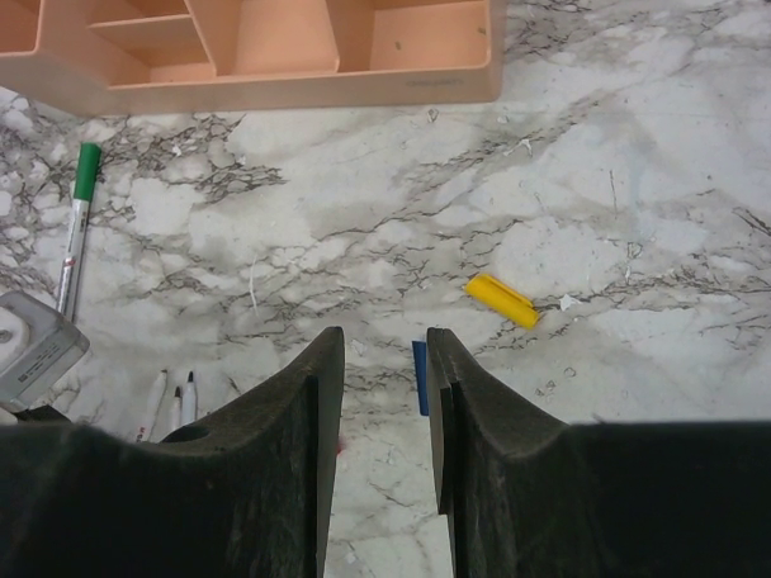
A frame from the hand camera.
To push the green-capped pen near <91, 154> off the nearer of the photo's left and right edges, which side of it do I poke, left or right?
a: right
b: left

a

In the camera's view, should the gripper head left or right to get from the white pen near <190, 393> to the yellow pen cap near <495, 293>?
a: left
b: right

b

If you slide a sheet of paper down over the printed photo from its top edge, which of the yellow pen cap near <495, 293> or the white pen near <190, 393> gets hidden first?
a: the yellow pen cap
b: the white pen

a

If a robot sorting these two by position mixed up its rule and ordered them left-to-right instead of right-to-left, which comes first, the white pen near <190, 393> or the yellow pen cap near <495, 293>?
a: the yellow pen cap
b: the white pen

b

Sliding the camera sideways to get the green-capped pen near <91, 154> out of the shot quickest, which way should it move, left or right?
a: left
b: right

b

